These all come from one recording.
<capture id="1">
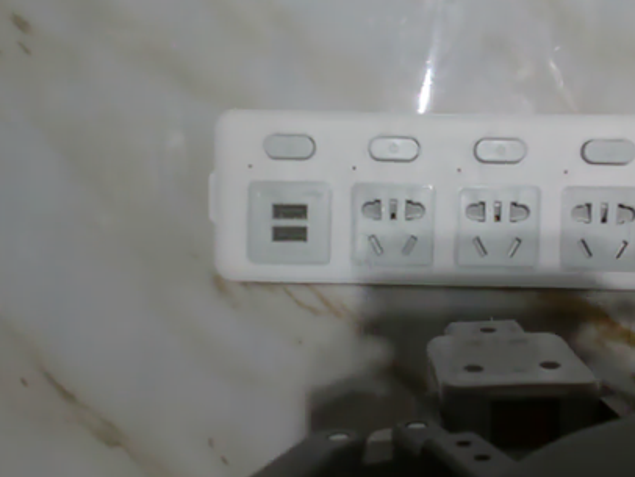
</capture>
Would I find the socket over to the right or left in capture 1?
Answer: right
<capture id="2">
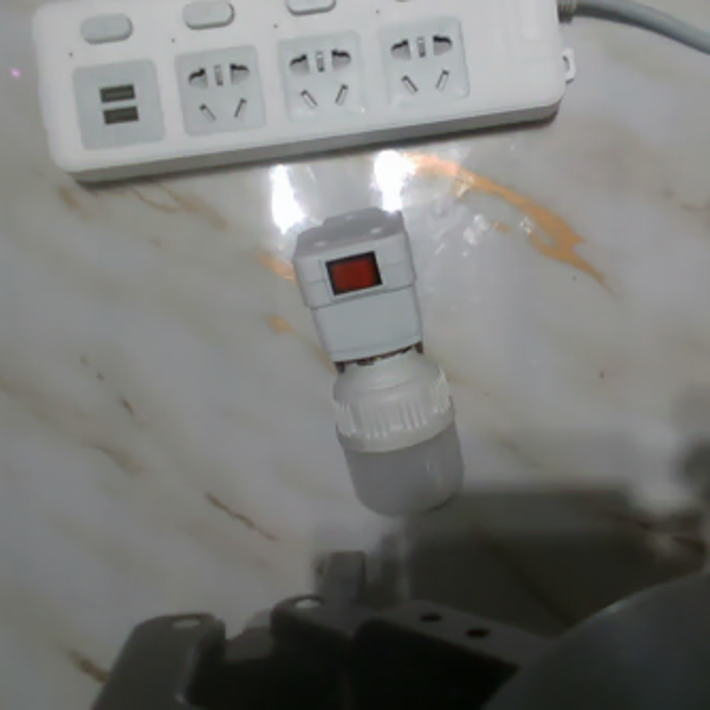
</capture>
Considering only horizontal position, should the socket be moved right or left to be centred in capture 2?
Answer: right
